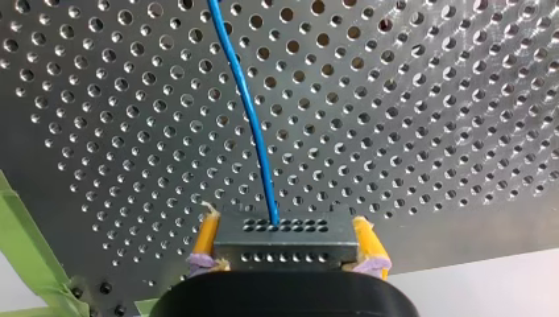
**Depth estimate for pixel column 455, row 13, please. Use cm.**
approx. 25.0 cm

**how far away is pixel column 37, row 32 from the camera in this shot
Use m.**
approx. 0.256 m

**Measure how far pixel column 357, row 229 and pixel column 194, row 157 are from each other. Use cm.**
approx. 20.0 cm

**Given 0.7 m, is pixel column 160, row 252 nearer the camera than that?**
yes

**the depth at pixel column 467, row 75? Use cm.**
approx. 26.9 cm

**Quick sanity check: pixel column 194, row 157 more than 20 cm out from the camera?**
yes

